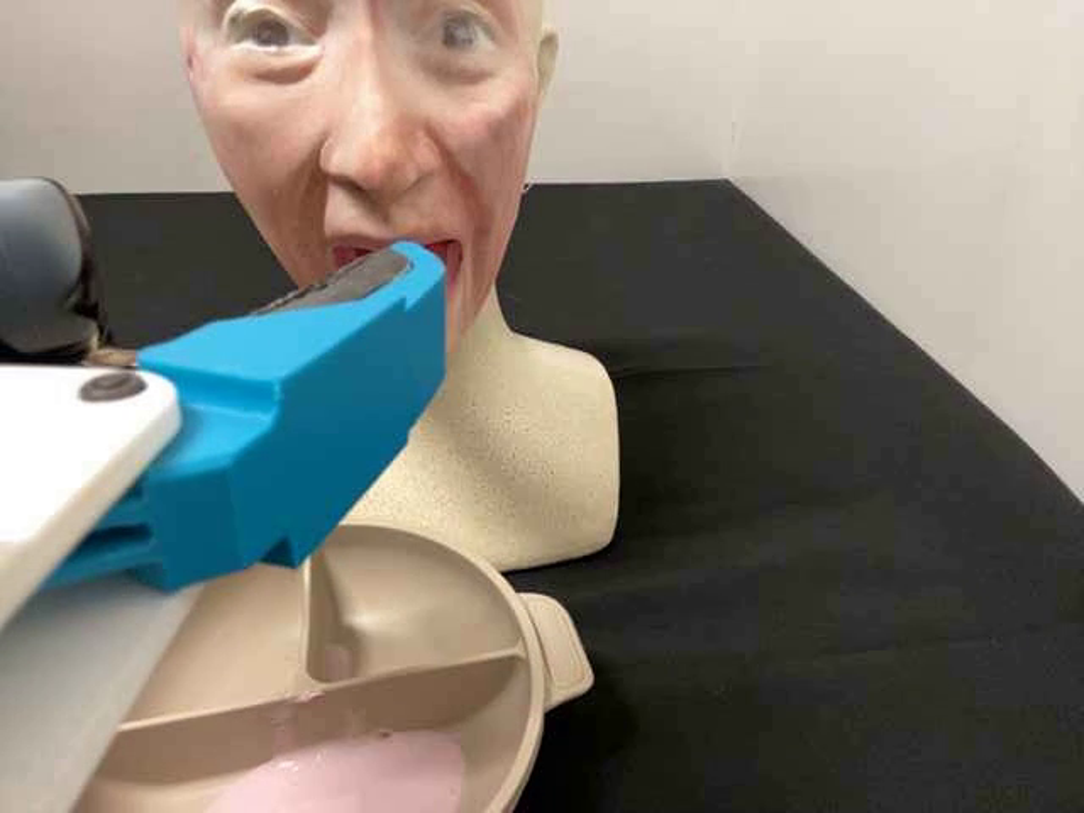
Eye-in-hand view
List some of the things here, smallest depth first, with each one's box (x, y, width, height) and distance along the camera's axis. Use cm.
mannequin head: [181, 0, 376, 349]; 22.6 cm
pink yogurt: [208, 732, 256, 81]; 27.7 cm
beige divided plate: [76, 527, 517, 286]; 32.9 cm

